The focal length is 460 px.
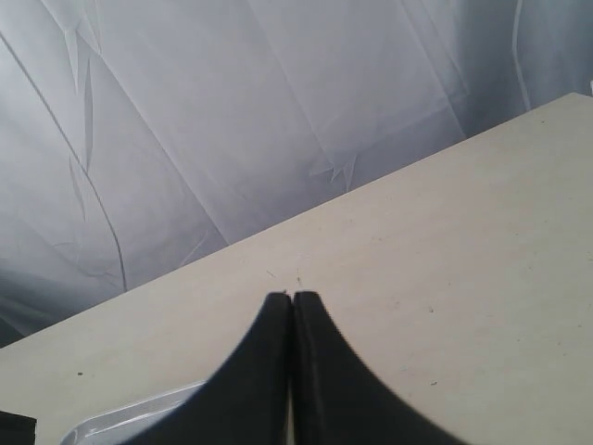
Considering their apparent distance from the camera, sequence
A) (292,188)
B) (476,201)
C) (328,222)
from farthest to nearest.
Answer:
(292,188) → (328,222) → (476,201)

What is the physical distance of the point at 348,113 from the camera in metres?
0.76

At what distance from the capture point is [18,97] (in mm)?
768

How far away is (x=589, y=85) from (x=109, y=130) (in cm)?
78.7

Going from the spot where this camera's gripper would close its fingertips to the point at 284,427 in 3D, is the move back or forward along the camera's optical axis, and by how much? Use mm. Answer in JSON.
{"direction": "back", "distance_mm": 54}

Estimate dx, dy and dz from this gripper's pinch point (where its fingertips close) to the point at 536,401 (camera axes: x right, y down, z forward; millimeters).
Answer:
(156, 97, 178)

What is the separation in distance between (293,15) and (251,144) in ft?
0.72

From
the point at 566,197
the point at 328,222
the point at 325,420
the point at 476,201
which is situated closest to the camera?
the point at 325,420

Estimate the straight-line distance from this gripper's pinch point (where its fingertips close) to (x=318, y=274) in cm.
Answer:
42.6

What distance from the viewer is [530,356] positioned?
327 mm

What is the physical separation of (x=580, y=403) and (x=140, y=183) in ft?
2.39

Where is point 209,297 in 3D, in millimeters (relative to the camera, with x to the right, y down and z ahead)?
(-115, 127, 616)

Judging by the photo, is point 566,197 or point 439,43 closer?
point 566,197

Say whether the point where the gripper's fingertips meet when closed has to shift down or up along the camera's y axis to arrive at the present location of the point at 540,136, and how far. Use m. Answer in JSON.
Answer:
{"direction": "up", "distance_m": 0.115}

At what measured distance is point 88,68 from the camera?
746mm

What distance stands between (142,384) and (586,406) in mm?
427

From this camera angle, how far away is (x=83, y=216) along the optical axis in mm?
861

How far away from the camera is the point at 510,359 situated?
13.08 inches

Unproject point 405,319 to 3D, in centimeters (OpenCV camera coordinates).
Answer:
(10.0, 10.6, 41.4)

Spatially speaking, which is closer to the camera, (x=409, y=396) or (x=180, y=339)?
(x=409, y=396)

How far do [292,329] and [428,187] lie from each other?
53.9 centimetres

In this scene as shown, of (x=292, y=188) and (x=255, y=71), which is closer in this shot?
(x=255, y=71)

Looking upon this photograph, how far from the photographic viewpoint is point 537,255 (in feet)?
1.34

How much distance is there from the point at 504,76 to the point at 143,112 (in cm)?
58.9

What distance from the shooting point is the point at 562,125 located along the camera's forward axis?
580 mm

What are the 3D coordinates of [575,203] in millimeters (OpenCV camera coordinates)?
(271, 1, 445)

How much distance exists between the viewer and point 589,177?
0.47 metres
